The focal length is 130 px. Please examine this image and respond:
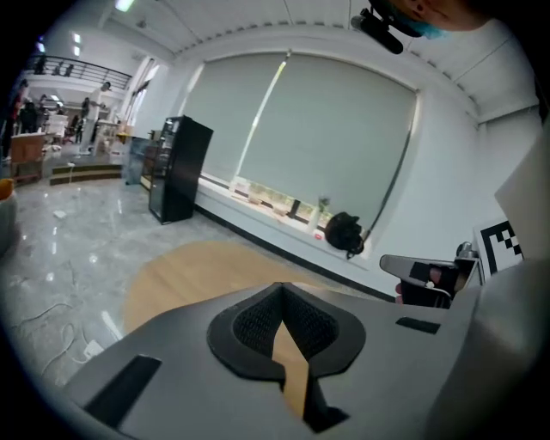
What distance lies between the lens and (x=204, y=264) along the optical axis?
1.223ft

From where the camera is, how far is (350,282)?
1.229 m

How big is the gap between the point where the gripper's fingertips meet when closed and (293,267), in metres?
1.266

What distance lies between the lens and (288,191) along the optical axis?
4.677 ft

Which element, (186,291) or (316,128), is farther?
(316,128)

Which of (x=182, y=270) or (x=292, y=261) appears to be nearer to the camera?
(x=182, y=270)

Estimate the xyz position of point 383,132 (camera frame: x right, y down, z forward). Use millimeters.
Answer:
(1108, -919, 1009)

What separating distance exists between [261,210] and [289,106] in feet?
4.099

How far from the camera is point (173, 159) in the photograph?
0.890m

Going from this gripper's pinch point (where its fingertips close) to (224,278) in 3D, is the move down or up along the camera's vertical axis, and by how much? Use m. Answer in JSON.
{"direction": "down", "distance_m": 0.128}

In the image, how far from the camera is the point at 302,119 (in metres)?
1.213

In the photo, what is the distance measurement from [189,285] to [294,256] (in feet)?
3.786

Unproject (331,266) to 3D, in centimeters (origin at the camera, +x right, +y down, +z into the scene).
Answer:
(53.6, 49.9, 125.3)

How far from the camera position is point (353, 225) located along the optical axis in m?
1.086

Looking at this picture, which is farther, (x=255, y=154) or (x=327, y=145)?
(x=255, y=154)

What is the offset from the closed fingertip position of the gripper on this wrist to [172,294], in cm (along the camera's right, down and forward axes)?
(-26.8, 13.0, 12.6)

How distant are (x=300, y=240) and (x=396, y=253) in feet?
3.353

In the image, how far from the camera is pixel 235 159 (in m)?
1.513

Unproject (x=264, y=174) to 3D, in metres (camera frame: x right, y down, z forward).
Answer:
(-0.177, -0.511, 1.458)

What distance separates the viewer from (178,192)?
1090mm

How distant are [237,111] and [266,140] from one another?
2.112 feet

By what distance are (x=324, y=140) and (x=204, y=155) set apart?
1.268 m

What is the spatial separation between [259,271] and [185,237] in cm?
101.5

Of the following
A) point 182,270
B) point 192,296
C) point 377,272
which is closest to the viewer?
point 192,296

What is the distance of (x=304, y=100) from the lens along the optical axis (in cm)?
115.3

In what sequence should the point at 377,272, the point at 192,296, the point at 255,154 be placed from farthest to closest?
the point at 255,154, the point at 377,272, the point at 192,296

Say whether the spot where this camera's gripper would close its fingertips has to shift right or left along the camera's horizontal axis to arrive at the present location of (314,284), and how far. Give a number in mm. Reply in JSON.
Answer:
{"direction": "right", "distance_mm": 126}
